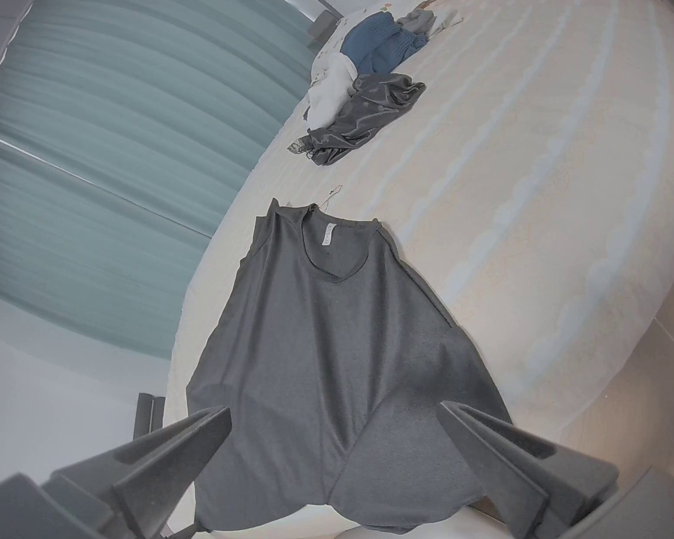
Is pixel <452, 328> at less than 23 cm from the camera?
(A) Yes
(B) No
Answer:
A
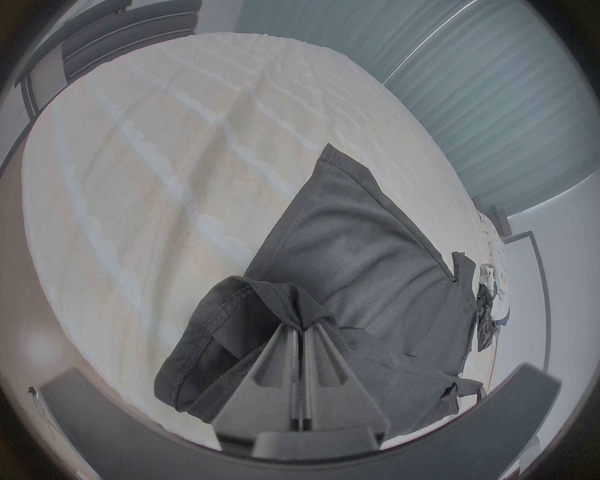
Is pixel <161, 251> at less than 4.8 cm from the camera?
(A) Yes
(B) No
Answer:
B
